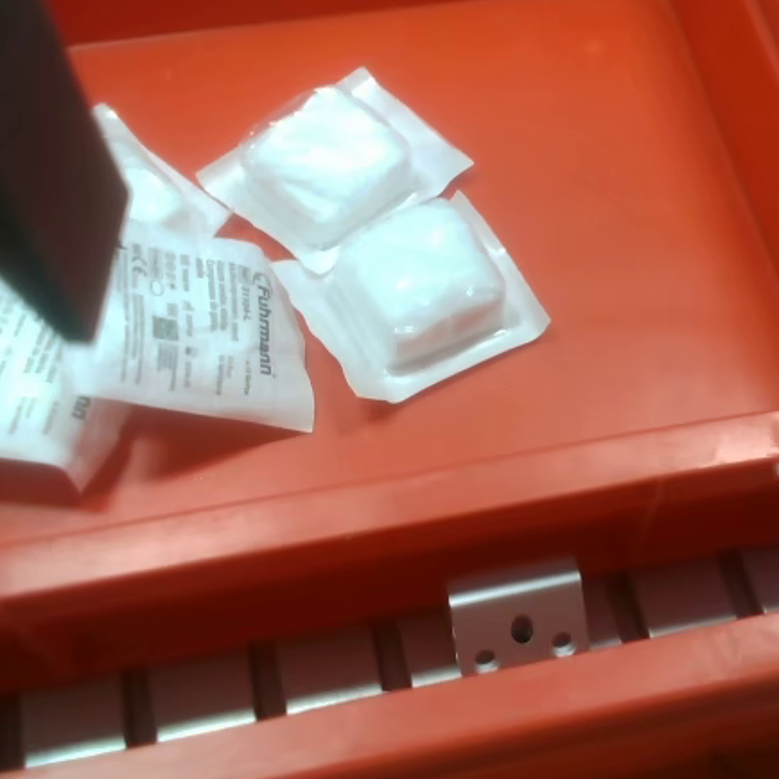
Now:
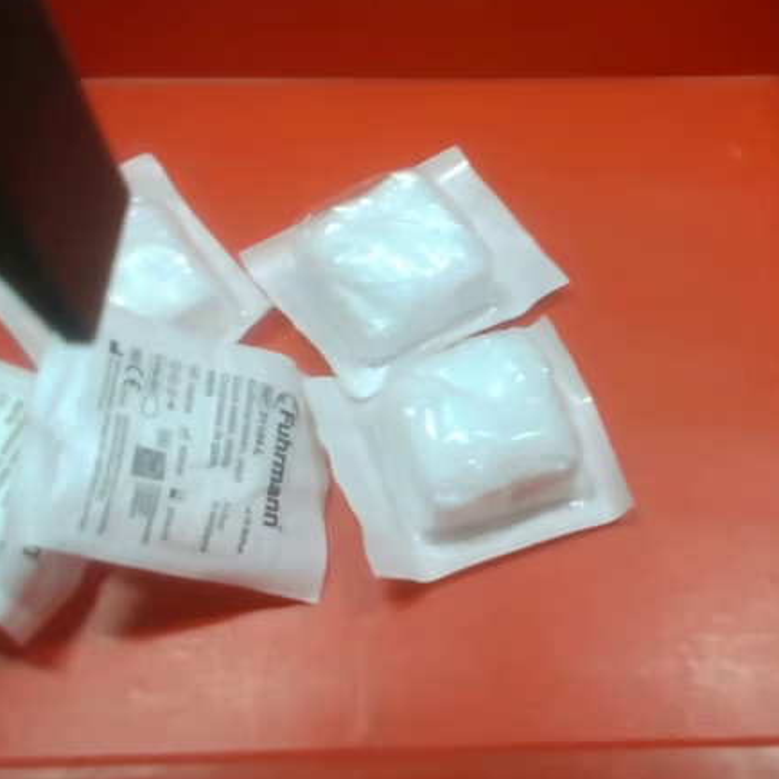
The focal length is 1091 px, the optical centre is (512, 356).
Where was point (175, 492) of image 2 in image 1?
[189, 350]
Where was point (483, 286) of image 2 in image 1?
[406, 173]
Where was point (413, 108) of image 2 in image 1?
[320, 41]
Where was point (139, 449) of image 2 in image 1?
[155, 319]
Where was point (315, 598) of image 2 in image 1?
[309, 428]
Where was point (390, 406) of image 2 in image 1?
[345, 274]
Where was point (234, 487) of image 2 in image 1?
[233, 344]
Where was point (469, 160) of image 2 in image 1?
[375, 77]
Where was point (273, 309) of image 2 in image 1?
[233, 215]
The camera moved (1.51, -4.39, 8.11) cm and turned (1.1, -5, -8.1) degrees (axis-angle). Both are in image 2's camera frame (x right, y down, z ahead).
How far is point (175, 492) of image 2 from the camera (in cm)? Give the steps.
Match in image 1: (189, 350)
Lens distortion: small
With the camera's turn undone = (189, 350) rotated by (-1.1, 5, 8.1) degrees = (292, 333)
Shift in y = 333 - 492 = -159 px
Pixels from centre = 333 - 356 = -23 px
Depth = (focal length · move down - pixels from centre · move ahead) / shift = (1091 · (-4.39) - (-23) · 8.11) / (-159) = (-4789.49 - (-186.53)) / (-159) = -4602.96 / (-159) = 28.9 cm
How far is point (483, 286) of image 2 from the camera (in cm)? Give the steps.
Match in image 1: (406, 173)
Lens distortion: small
With the camera's turn undone = (406, 173) rotated by (-1.1, 5, 8.1) degrees = (527, 189)
Shift in y = 189 - 286 = -97 px
Pixels from centre = 189 - 356 = -167 px
Depth = (focal length · move down - pixels from centre · move ahead) / shift = (1091 · (-4.39) - (-167) · 8.11) / (-97) = (-4789.49 - (-1354.37)) / (-97) = -3435.12 / (-97) = 35.4 cm
